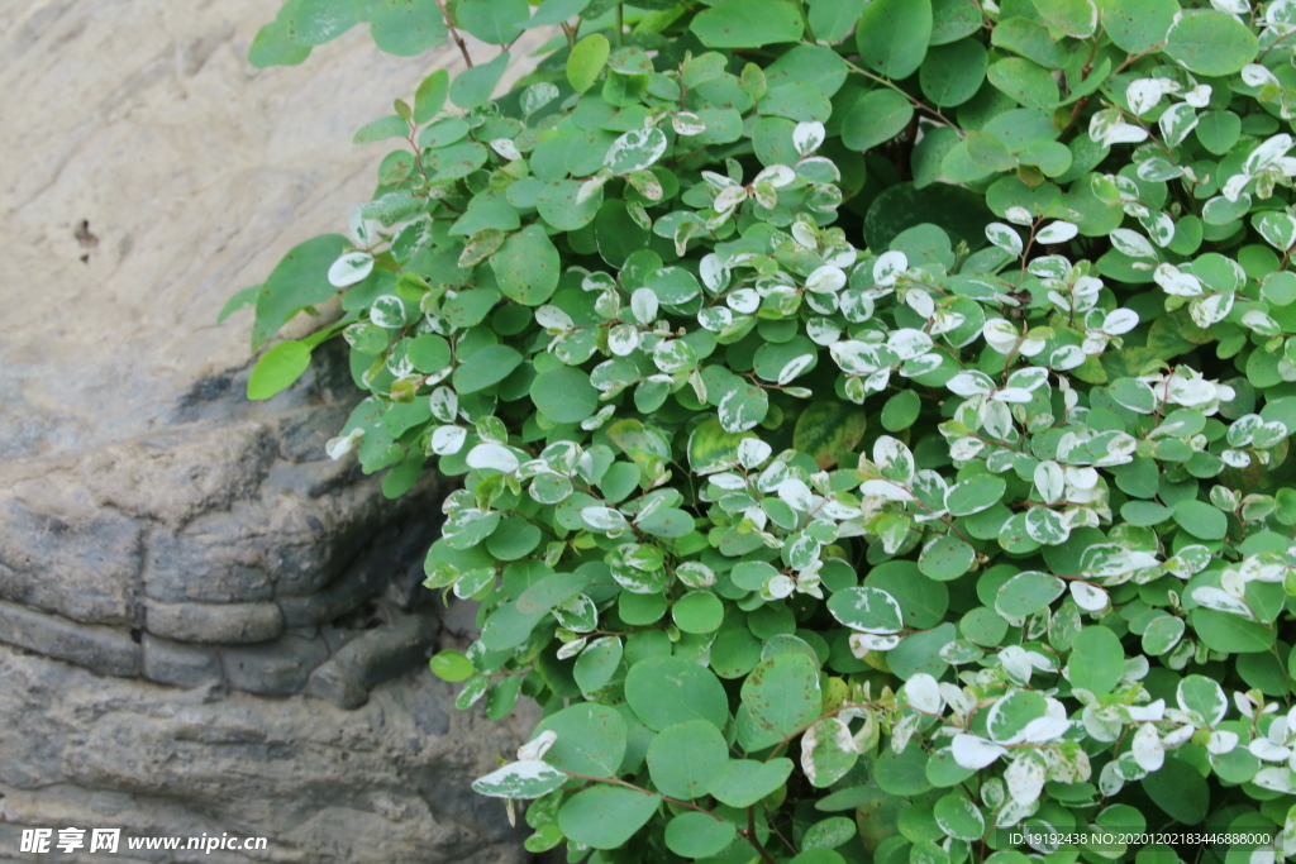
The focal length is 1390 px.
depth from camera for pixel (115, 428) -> approx. 31.0 inches
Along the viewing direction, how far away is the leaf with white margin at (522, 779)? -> approx. 22.0 inches
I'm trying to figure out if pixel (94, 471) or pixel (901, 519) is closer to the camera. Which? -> pixel (901, 519)
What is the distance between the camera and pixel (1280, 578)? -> approx. 22.2 inches
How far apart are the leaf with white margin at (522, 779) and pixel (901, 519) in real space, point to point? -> approx. 7.8 inches
